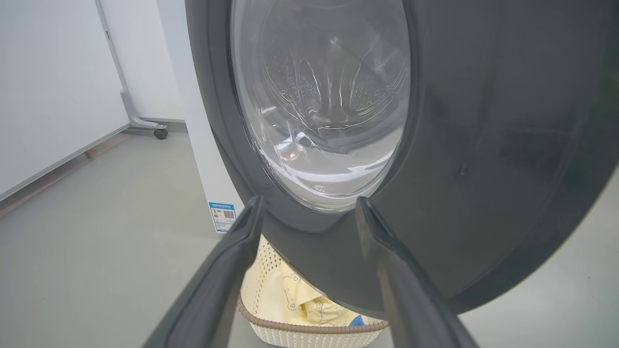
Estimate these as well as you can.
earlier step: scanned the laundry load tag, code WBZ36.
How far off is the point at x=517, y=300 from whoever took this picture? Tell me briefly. The depth is 526 millimetres.
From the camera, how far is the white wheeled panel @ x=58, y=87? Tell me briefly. The camera is 823 millimetres from the white wheeled panel @ x=58, y=87.
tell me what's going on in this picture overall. a gripper with two dark fingers is in front of a big round door with a dark rim and a clear glass middle, on a white washing machine. a cream basket with some yellow cloth sits on the floor below. there's a pale grey floor and a white panel on wheels off to the left.
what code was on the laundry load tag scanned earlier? it was WBZ36
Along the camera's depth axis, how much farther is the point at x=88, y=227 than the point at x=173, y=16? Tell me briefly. Estimated 321 millimetres.
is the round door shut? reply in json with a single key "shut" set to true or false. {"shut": false}
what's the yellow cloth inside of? the yellow cloth is in a cream plastic basket with holes in it.
